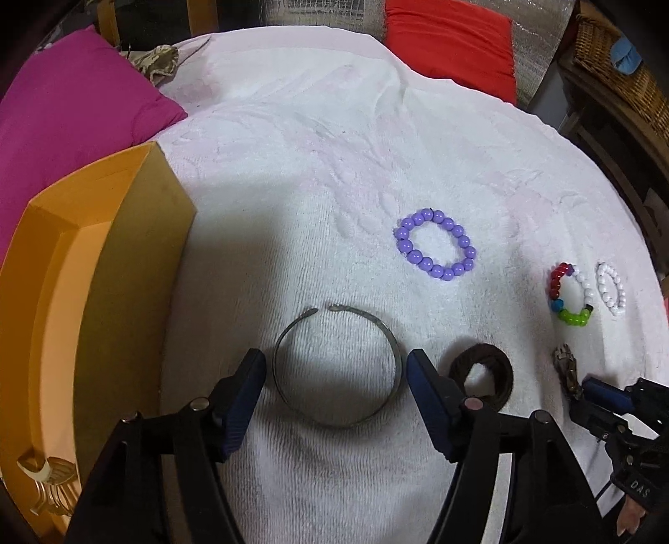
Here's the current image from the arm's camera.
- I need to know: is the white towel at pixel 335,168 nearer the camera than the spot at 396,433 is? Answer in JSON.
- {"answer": false}
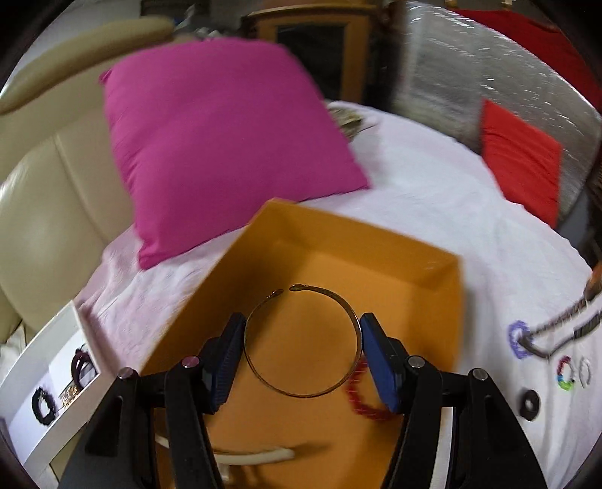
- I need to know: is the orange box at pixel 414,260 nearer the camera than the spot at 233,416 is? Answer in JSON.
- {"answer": false}
